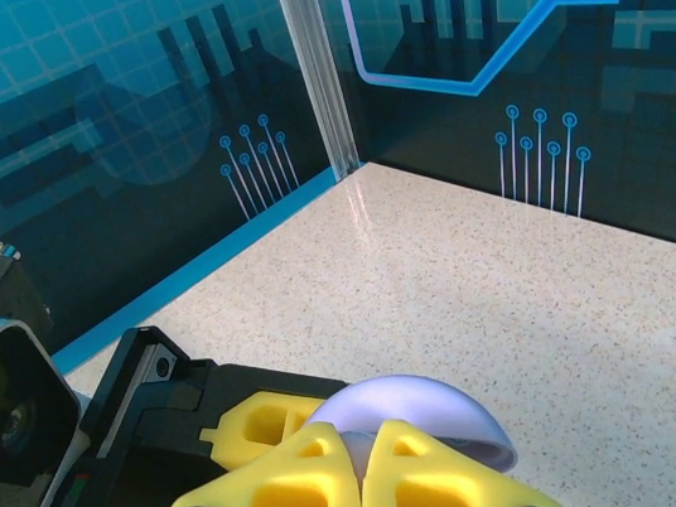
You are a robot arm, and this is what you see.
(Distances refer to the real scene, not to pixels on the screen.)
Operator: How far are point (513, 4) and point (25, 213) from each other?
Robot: Approximately 62.3 cm
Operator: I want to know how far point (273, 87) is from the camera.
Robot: Approximately 79.0 cm
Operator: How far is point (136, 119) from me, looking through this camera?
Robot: Approximately 67.2 cm
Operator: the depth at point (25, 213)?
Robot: Approximately 62.0 cm
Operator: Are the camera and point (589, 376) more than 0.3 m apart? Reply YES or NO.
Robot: YES
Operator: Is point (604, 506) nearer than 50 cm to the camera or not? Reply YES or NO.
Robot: YES
